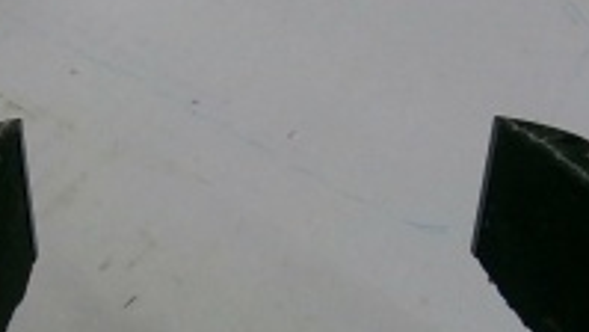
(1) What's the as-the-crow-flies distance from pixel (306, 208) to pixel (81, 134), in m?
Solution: roughly 0.081 m
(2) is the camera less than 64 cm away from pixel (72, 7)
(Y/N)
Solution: Y
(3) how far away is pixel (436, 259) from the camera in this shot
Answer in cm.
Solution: roughly 20.5 cm
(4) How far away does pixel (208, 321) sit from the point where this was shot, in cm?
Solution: roughly 17.5 cm
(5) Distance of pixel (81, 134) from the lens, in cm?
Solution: roughly 21.7 cm
